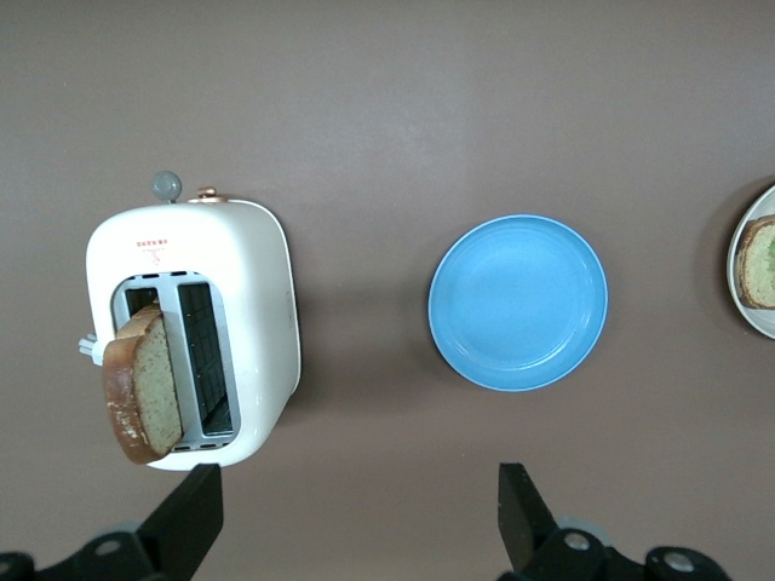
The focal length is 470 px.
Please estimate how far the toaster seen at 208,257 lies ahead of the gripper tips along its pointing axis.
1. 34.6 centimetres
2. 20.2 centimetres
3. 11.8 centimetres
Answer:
2.
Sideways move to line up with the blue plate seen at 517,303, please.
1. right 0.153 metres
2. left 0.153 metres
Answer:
1.
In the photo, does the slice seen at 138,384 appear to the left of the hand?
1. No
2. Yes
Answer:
2.
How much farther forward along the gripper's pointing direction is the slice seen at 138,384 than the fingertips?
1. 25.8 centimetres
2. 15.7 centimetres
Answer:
2.
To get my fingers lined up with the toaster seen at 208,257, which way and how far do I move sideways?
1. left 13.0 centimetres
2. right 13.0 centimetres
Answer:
1.
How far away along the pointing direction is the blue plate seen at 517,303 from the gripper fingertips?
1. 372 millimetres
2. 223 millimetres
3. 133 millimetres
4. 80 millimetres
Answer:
1.
